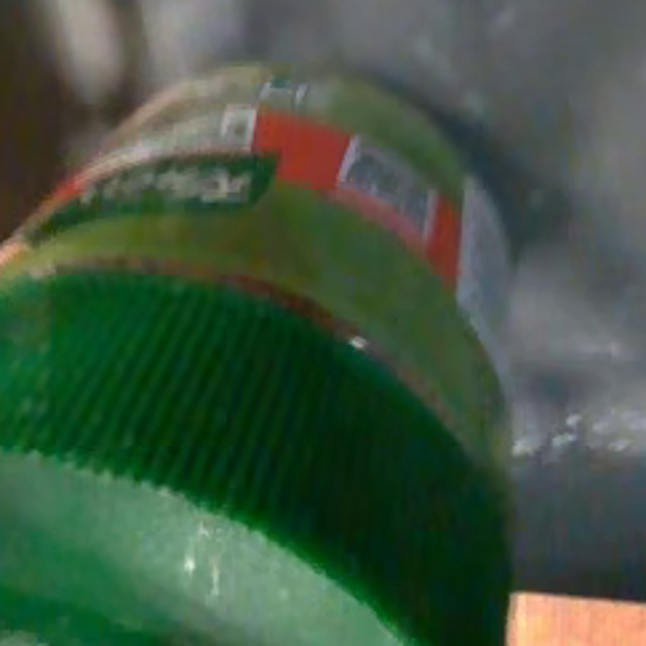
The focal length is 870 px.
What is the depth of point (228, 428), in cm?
6.2
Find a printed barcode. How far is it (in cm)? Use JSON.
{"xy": [377, 174], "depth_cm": 9.6}
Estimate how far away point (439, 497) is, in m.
0.069
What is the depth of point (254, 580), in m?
0.059
